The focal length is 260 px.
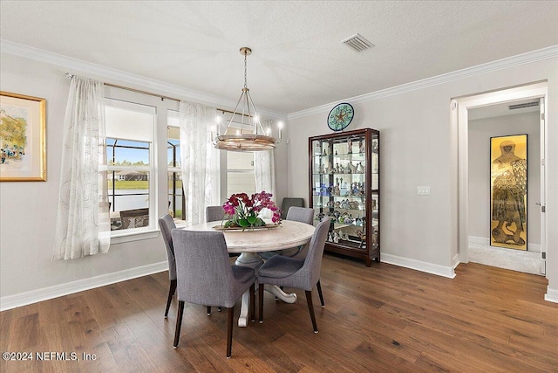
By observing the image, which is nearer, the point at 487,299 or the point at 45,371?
the point at 45,371

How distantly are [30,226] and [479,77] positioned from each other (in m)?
5.40

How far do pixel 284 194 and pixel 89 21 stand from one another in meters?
4.00

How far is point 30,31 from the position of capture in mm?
2395

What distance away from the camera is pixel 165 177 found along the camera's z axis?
3.74 metres

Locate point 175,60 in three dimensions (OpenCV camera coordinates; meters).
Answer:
(-1.18, -1.43, 2.96)

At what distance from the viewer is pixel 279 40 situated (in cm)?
254

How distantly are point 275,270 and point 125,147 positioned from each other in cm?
266

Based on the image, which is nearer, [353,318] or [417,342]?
[417,342]

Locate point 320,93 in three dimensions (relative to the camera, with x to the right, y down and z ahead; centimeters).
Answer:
(66, -147, 415)

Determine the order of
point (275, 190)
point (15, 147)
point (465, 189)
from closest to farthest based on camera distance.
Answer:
point (15, 147), point (465, 189), point (275, 190)

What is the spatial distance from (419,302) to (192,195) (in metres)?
3.18

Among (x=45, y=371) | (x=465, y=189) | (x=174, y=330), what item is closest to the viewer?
(x=45, y=371)

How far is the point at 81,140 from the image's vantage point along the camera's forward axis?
3.00 meters

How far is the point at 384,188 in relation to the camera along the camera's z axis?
4117 mm

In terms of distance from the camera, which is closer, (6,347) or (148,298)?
(6,347)

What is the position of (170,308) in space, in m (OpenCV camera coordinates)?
(-1.10, 1.24, 2.64)

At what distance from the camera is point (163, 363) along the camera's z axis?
185cm

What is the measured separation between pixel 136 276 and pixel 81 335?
1.31 m

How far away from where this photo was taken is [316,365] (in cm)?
184

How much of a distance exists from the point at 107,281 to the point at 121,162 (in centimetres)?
153

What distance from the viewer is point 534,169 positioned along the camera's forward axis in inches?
176

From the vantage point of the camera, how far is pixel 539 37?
2514 millimetres
